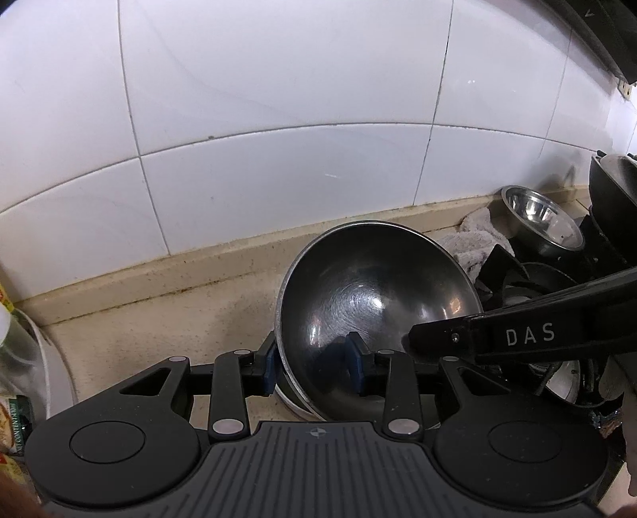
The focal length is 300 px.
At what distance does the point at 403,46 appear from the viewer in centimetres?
23.7

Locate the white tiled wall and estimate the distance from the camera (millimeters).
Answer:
(279, 120), 258 millimeters

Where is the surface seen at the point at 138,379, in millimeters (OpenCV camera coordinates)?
(-56, 34, 76)

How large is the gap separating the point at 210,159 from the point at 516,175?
531 mm

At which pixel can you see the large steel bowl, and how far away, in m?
(370,295), 0.173 m

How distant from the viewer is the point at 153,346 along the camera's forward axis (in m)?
0.277

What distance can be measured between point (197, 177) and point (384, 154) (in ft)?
0.697

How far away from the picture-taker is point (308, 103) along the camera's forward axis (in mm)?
256

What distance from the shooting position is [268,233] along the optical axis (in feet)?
1.142

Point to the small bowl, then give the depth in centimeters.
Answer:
(538, 215), 44.2 centimeters

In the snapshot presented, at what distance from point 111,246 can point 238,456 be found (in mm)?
312

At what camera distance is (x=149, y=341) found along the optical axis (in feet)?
0.922

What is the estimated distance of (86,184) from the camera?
0.214m

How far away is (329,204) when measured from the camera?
35.3cm

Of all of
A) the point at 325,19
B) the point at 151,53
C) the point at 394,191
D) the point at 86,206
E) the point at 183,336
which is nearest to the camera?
the point at 151,53

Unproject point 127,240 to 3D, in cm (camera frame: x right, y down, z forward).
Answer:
(-20.6, -3.2, 27.5)

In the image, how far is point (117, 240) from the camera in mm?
270

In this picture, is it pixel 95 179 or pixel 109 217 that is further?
pixel 109 217

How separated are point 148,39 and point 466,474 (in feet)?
0.988

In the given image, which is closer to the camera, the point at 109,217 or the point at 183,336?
the point at 109,217
